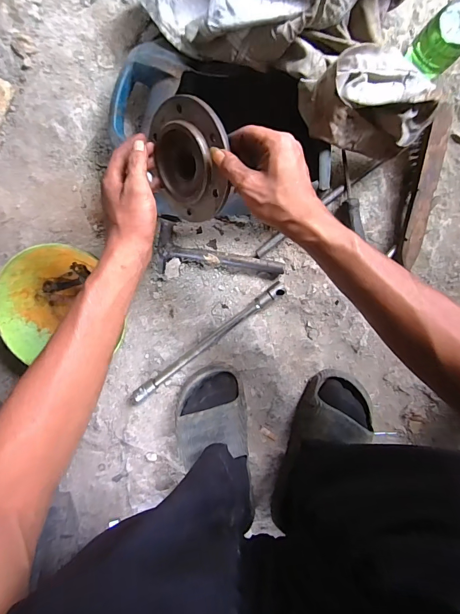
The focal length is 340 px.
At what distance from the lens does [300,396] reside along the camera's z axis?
58.2cm

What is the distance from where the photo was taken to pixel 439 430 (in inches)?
22.41

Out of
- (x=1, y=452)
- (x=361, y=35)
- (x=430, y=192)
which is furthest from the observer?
(x=430, y=192)

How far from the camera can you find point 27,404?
28.1 cm

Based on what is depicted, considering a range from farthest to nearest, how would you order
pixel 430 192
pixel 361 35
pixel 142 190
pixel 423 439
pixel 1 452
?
pixel 423 439 > pixel 430 192 > pixel 361 35 > pixel 142 190 > pixel 1 452

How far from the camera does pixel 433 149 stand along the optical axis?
49.3 cm

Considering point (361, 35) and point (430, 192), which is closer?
point (361, 35)

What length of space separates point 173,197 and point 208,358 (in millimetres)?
264

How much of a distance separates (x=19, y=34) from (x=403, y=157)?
1.996ft

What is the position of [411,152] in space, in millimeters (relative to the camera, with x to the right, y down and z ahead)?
(288, -245, 544)

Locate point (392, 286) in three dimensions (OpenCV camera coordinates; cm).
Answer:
(15.2, -1.9, 32.1)

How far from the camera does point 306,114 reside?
0.440 meters

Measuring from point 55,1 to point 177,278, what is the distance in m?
0.438

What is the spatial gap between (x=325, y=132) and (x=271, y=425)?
451 mm

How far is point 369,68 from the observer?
1.351 feet

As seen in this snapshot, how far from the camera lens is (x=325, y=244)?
0.330 m

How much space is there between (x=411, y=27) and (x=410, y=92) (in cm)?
21.5

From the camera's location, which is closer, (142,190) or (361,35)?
(142,190)

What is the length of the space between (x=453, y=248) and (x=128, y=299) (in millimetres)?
523

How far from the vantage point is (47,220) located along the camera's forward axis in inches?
21.62

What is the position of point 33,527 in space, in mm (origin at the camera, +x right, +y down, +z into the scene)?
(-151, 169, 264)

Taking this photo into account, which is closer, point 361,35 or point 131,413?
point 361,35

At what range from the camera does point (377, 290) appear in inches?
12.88
